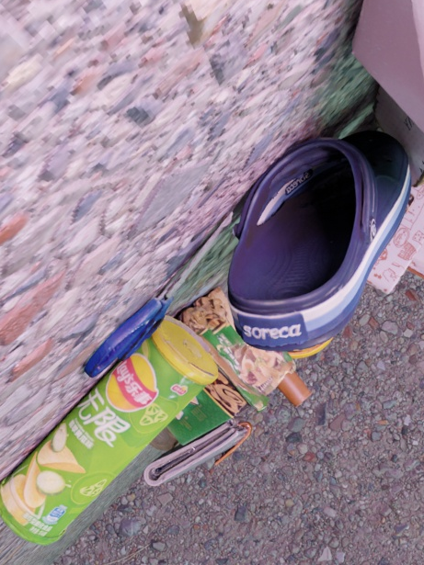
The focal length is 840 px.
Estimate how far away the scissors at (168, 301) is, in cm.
63.8
